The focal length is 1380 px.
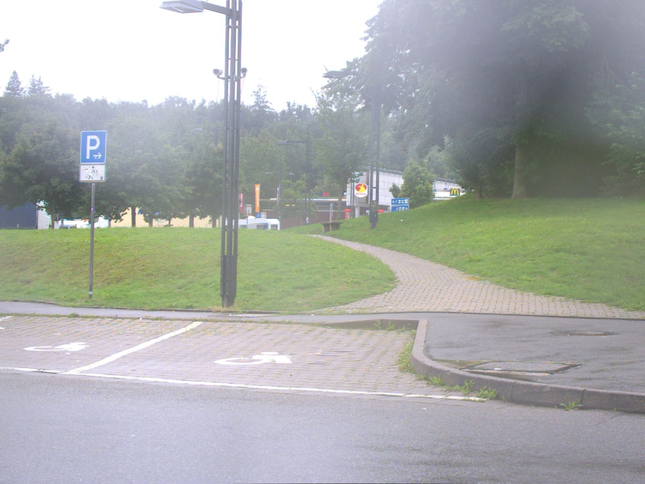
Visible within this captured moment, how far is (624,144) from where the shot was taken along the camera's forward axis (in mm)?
47322

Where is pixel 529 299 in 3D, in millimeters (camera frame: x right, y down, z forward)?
(3365, 932, 22394)

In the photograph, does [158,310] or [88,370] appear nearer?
[88,370]

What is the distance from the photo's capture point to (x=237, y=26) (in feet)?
76.1

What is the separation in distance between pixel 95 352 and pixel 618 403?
772 cm

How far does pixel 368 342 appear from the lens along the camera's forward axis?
17620 mm

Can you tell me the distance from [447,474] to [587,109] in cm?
3932

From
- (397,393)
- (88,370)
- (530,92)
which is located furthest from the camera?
(530,92)

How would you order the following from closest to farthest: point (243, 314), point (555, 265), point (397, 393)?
point (397, 393) → point (243, 314) → point (555, 265)

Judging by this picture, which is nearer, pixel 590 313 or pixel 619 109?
pixel 590 313

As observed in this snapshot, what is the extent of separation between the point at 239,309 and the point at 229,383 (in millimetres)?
9259

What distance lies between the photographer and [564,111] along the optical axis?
1850 inches

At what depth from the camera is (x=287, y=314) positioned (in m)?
22.1

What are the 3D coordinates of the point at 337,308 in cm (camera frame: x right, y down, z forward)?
(25, 109, 2262)

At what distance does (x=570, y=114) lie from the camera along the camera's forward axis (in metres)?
46.9

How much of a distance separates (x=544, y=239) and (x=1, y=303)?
492 inches

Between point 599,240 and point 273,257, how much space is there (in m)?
7.31

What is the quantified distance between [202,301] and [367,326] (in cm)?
585

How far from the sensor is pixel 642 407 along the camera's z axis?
10.9m

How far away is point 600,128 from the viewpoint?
47.4m

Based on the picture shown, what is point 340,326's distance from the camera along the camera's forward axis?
64.3 ft

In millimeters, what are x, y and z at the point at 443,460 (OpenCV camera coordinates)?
(786, 1411, 8974)

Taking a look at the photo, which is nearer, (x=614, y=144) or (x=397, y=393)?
(x=397, y=393)
